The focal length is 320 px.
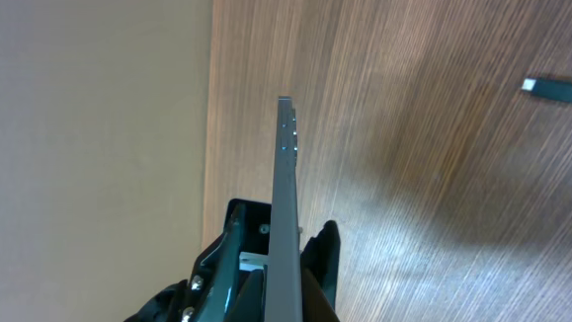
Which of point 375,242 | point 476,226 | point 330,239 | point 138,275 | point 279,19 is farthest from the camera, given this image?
point 138,275

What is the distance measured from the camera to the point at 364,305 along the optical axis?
0.388m

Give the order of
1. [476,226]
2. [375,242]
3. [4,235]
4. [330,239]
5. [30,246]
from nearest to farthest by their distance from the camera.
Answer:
[330,239] → [476,226] → [375,242] → [4,235] → [30,246]

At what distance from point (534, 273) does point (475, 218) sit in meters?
0.056

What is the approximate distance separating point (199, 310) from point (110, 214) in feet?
1.449

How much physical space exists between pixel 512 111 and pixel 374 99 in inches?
4.56

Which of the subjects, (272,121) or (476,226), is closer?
(476,226)

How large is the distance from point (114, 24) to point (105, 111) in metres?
0.115

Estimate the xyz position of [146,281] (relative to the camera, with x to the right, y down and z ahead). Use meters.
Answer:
(-0.279, 0.243, 0.633)

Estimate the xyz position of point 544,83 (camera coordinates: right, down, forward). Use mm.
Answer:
(174, -52, 216)

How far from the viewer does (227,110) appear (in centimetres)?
51.1

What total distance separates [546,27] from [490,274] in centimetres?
19.4

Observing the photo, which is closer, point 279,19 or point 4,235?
point 279,19

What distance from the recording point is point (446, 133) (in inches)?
10.78

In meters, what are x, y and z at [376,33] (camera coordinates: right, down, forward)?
(0.085, -0.119, 0.300)

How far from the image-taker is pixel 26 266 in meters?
0.454

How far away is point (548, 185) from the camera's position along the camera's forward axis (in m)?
0.229

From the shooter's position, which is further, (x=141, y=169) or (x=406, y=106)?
(x=141, y=169)

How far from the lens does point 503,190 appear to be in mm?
251

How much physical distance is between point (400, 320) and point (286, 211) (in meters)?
0.327

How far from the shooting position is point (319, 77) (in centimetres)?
36.1

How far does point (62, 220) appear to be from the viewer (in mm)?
464

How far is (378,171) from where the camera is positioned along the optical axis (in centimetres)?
33.1
